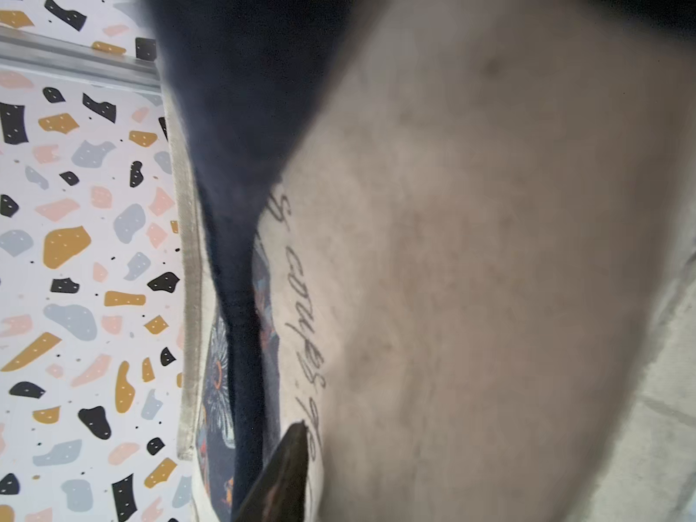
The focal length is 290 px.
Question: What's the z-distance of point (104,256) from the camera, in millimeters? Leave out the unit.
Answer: 450

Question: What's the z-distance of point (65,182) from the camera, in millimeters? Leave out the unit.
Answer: 437

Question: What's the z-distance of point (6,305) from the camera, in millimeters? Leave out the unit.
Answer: 380

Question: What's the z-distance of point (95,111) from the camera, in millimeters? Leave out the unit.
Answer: 472

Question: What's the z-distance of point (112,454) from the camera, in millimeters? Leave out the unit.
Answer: 419

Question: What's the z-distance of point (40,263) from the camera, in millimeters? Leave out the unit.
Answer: 406

